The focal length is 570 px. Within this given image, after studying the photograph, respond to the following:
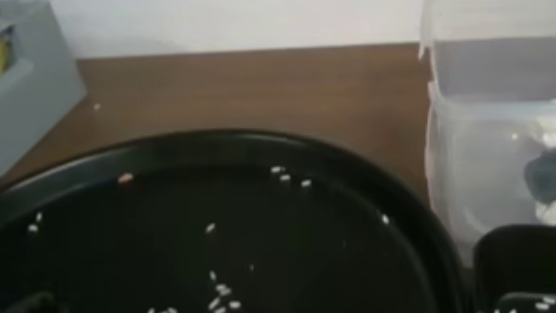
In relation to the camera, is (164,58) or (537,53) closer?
(537,53)

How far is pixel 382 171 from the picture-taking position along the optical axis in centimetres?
37.7

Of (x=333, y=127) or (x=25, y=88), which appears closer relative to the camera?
(x=333, y=127)

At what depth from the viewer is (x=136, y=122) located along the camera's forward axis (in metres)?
0.548

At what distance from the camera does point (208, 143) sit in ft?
1.495

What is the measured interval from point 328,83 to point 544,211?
284 millimetres

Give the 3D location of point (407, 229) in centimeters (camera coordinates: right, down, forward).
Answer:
(7.9, 4.4, 34.6)

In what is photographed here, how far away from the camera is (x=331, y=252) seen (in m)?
0.349

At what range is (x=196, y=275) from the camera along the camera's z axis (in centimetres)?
35.3

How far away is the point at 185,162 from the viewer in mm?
458

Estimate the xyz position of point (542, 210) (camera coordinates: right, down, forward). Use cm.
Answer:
(14.6, 3.0, 30.3)

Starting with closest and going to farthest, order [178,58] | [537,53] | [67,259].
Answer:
1. [67,259]
2. [537,53]
3. [178,58]

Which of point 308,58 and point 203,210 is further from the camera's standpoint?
point 308,58

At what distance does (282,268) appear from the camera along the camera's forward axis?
1.133 ft

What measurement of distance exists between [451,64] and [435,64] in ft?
0.308

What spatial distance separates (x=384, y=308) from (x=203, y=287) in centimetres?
10.6

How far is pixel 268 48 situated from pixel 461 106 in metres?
0.398

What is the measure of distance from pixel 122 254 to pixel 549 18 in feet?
1.129

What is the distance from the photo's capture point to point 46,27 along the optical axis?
0.557 m

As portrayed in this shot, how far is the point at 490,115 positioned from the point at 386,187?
114 mm

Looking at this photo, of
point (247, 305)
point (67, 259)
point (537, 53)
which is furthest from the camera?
point (537, 53)

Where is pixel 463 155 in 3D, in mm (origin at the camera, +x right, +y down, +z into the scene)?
(96, 0, 287)

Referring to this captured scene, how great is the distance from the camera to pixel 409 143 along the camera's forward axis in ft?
1.455
